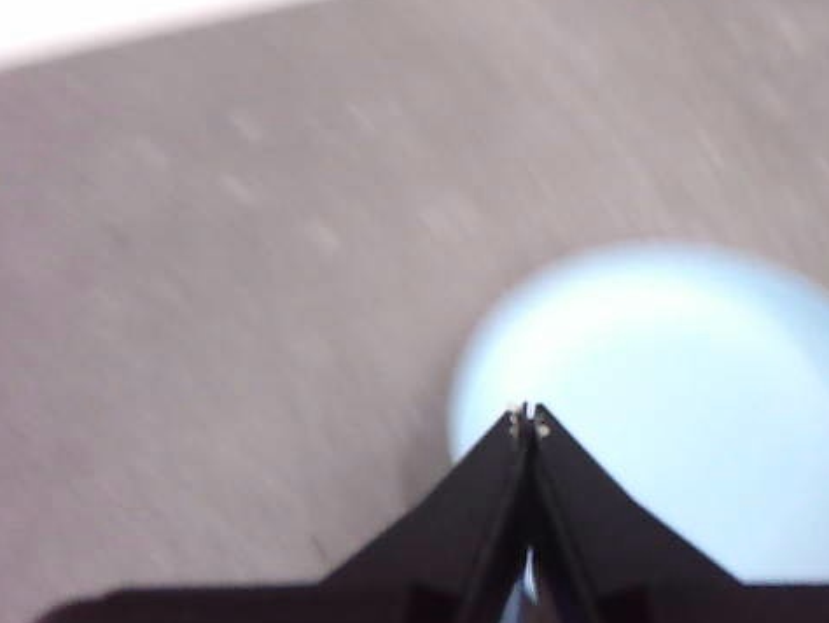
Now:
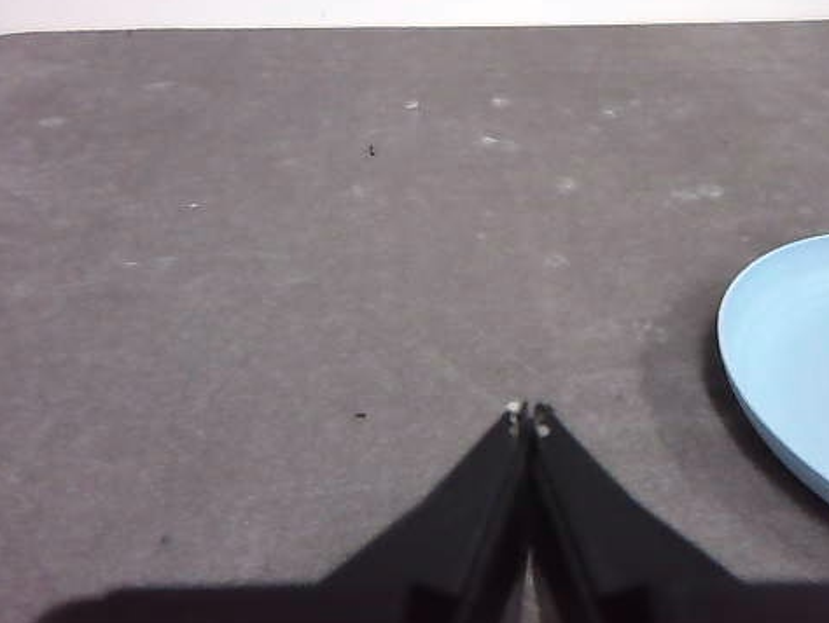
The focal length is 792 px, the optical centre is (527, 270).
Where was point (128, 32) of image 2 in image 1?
out of view
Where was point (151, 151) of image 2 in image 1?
out of view
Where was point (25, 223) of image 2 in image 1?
out of view
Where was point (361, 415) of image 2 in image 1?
hidden
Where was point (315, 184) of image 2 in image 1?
[54, 303]
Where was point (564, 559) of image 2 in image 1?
on the gripper
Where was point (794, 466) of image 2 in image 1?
hidden
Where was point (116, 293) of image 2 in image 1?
out of view
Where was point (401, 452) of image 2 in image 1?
out of view
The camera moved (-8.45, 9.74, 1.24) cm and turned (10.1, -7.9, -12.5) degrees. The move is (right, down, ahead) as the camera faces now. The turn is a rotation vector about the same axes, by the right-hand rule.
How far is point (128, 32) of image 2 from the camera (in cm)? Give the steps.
Match in image 1: out of view, so can't triangulate
Depth ≈ 69.1 cm
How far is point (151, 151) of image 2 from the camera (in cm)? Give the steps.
Match in image 1: out of view, so can't triangulate
Depth ≈ 48.8 cm
